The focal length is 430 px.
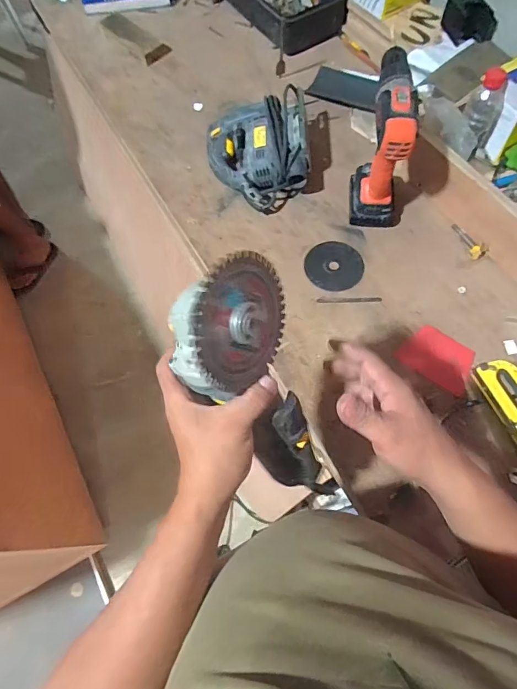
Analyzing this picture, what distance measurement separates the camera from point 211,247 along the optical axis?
764 mm

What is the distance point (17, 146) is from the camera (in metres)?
2.02

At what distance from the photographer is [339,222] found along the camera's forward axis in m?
0.78

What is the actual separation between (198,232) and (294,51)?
60.3cm

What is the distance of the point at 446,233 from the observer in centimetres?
75.4

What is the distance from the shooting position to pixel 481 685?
0.20m

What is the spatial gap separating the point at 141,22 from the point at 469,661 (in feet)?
4.32

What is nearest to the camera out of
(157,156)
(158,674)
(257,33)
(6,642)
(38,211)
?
(158,674)

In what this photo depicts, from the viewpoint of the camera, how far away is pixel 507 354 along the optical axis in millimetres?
665

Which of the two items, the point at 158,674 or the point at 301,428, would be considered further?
the point at 301,428

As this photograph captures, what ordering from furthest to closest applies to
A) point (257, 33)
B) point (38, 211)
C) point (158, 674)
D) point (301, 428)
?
point (38, 211)
point (257, 33)
point (301, 428)
point (158, 674)

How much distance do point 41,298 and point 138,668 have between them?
5.396ft

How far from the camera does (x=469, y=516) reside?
364 mm

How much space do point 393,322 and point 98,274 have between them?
65.27 inches

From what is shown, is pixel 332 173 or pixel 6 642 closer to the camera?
pixel 332 173

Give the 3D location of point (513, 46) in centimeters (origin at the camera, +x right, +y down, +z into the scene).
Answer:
(49.4, -57.7, 82.9)

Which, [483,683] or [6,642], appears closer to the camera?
[483,683]

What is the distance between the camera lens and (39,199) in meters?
1.96

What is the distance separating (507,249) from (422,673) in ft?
2.15

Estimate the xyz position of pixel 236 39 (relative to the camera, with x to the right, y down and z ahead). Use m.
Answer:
(-0.051, -0.710, 0.995)

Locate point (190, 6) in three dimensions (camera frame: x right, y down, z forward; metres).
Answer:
(-0.169, -0.843, 1.068)

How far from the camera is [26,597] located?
53.94 inches

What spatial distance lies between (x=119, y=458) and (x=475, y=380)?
125.7 centimetres
